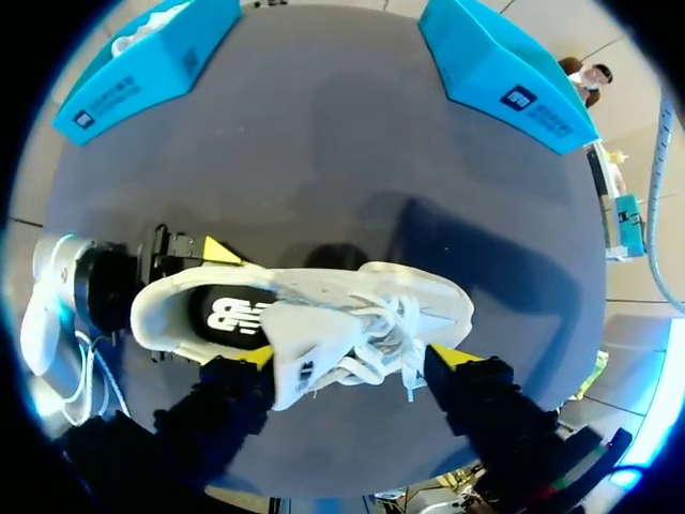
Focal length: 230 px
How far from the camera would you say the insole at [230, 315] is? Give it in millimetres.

approximately 169 mm

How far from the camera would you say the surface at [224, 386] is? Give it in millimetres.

approximately 63 mm

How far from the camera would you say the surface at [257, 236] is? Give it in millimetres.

approximately 214 mm

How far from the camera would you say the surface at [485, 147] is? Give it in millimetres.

approximately 276 mm

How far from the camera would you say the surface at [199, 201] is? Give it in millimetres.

approximately 201 mm

